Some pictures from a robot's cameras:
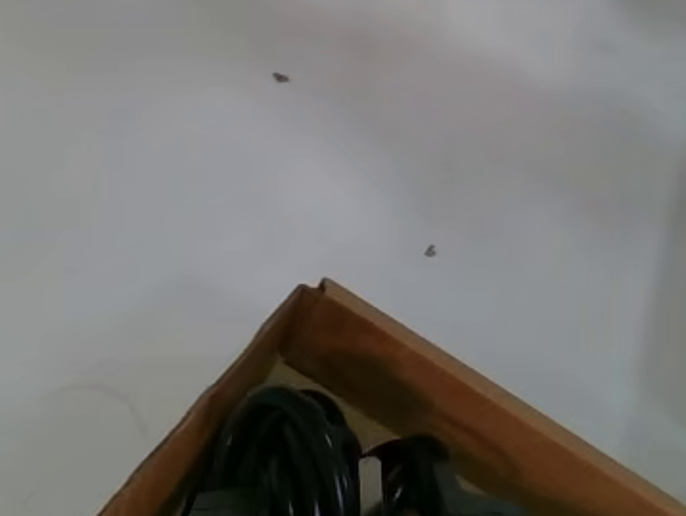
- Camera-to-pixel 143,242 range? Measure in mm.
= 304
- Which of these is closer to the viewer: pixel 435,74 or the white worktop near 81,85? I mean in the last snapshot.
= white worktop near 81,85
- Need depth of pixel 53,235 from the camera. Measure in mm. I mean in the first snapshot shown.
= 293
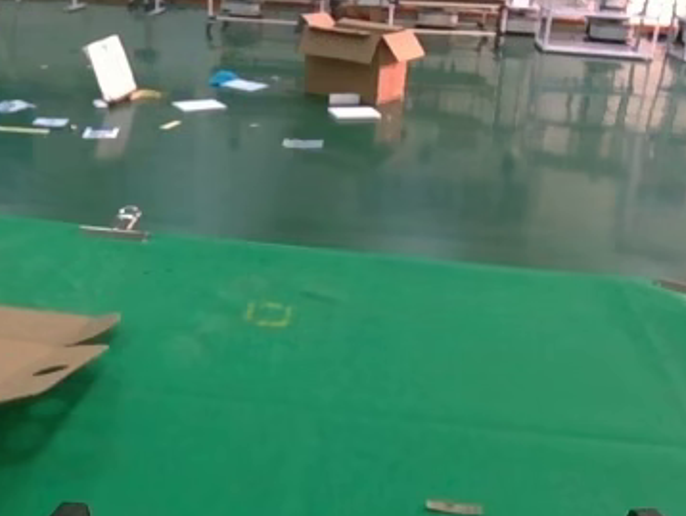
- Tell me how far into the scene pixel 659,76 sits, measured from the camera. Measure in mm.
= 5178
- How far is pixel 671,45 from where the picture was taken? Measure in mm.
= 5536
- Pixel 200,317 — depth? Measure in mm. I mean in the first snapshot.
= 295
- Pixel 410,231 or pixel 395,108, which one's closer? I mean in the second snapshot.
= pixel 410,231
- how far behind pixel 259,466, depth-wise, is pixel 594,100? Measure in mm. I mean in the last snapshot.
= 4034
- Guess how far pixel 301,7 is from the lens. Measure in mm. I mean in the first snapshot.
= 413
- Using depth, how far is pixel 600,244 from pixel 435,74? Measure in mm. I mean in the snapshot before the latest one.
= 128
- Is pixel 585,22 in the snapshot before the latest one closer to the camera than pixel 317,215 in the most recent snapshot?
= yes
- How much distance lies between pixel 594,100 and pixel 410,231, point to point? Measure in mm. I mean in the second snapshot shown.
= 2217
